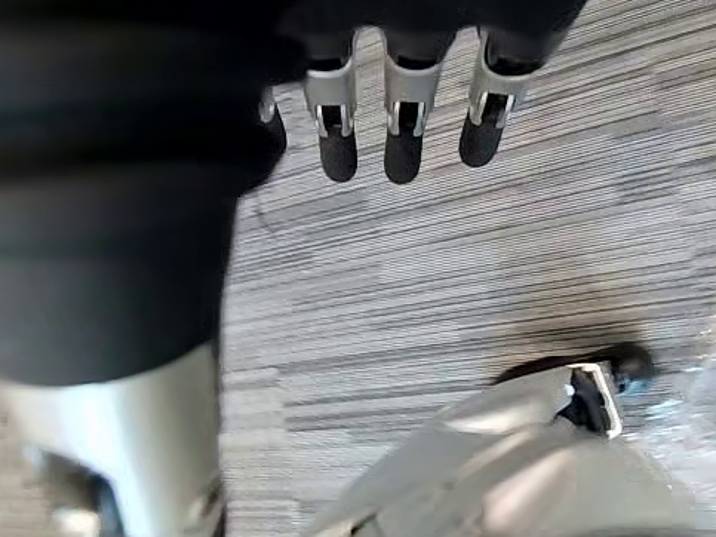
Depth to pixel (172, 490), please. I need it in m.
0.081 m
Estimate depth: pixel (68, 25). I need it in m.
0.043 m
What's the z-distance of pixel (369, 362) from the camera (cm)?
63.3 cm
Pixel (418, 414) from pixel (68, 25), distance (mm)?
612 mm
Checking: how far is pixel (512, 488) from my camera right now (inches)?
7.8 in
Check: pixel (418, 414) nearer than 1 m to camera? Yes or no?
yes
